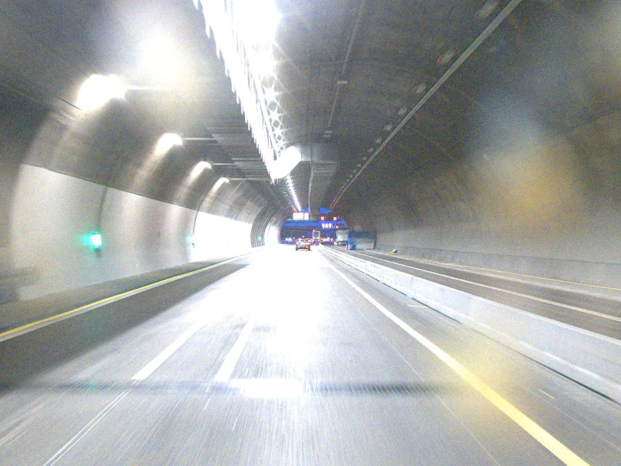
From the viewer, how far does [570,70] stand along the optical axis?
64.7ft

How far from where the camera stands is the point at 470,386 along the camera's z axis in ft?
24.8

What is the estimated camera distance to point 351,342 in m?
10.4

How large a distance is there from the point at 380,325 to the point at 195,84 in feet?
26.0

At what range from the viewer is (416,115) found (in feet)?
110

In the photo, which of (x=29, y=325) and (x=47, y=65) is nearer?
(x=29, y=325)

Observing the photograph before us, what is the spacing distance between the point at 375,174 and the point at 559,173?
34.2 metres

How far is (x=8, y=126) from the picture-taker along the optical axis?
50.1 ft

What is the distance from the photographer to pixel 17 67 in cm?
1264

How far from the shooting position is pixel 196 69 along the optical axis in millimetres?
15568

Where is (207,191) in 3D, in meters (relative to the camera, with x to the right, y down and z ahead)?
(-6.26, -2.41, 41.44)

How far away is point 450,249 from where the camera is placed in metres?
46.3

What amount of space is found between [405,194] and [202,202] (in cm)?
2135

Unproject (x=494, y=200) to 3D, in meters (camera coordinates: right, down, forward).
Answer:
(9.47, -1.56, 35.12)

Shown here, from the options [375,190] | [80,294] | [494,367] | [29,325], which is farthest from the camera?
[375,190]

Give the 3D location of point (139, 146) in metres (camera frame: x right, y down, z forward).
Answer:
(-5.76, -2.79, 23.02)

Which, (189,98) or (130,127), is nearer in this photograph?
(189,98)

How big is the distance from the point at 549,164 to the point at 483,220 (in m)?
12.0

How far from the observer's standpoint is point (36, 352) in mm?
9239

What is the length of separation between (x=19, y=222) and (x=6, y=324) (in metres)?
4.35

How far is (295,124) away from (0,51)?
2824 centimetres

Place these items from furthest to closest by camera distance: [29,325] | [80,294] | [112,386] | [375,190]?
1. [375,190]
2. [80,294]
3. [29,325]
4. [112,386]

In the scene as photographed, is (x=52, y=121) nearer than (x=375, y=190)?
Yes
